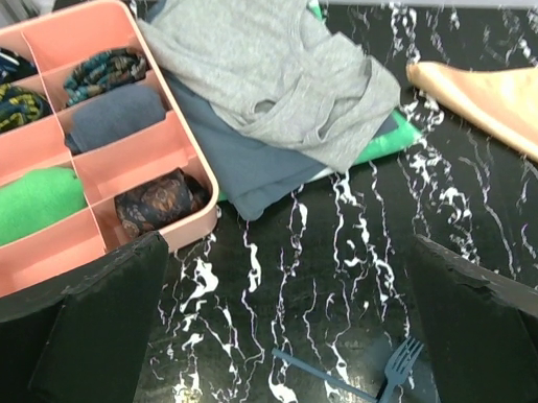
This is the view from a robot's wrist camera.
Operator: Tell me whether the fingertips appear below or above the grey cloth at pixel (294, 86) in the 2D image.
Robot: below
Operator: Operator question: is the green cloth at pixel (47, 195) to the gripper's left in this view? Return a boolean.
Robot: true
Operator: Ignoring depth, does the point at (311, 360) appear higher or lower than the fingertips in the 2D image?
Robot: lower
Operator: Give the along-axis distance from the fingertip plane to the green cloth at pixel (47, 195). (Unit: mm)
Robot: about 157 mm
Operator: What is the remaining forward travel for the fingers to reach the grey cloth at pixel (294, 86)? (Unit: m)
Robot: about 0.318 m
